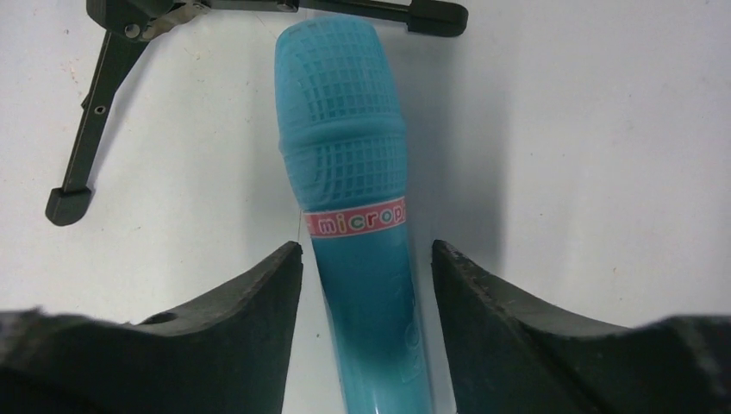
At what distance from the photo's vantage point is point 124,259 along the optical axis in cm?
18.9

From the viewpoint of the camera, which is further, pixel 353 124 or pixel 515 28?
pixel 515 28

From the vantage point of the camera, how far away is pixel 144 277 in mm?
187

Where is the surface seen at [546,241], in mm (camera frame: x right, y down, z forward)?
(68, 13, 142)

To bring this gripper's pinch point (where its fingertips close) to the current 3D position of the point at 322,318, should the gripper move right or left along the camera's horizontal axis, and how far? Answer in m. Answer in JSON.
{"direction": "left", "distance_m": 0.020}

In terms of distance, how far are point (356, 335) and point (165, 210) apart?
0.119 metres

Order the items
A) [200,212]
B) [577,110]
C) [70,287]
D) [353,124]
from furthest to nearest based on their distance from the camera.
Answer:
[70,287]
[200,212]
[577,110]
[353,124]

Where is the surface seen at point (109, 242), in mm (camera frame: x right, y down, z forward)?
(-135, 18, 191)

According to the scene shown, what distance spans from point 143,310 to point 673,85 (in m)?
0.250

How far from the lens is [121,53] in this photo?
0.156m

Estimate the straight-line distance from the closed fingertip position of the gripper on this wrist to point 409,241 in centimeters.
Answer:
1.9

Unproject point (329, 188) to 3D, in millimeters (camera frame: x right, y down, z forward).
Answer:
(-12, -6, 117)

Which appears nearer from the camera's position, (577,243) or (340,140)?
(340,140)

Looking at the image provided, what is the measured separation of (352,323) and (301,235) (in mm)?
55

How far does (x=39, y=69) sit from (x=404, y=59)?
194 mm

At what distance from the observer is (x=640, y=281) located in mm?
136

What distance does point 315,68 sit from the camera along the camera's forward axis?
0.113 m

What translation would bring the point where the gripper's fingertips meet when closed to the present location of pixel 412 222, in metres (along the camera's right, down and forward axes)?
(0.019, -0.011, 0.005)

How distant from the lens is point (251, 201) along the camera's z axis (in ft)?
0.559

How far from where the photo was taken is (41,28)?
0.627ft

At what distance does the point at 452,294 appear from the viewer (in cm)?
11.7

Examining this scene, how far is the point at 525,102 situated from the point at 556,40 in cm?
2.5

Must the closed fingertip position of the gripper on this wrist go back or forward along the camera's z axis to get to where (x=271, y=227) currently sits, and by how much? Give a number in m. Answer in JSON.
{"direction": "forward", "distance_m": 0.019}

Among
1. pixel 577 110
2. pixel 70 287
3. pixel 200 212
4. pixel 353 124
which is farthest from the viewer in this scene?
pixel 70 287

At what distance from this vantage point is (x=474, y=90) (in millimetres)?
145

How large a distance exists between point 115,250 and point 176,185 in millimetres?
52

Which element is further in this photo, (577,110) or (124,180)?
(124,180)
